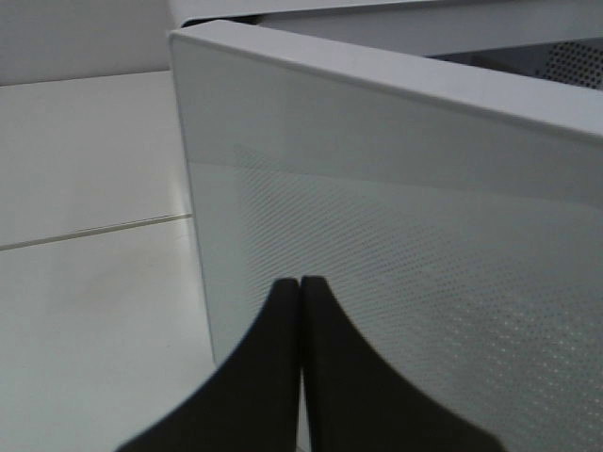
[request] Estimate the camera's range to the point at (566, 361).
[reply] About 5.7 inches from the camera.
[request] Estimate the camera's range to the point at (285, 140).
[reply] About 7.6 inches from the camera.
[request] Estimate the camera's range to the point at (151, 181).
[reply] About 25.4 inches from the camera.
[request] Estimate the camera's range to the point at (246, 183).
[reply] About 8.9 inches from the camera.
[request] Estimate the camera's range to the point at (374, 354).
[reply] About 3.2 inches from the camera.
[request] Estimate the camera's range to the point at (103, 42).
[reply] About 34.3 inches from the camera.
